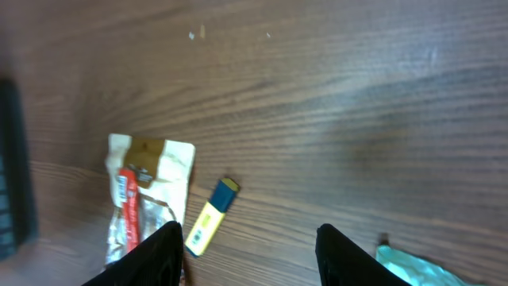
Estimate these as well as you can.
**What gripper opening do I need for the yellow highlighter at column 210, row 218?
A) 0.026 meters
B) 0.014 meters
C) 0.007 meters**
A

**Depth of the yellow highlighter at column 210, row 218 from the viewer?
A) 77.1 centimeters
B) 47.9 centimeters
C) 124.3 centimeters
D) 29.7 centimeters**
D

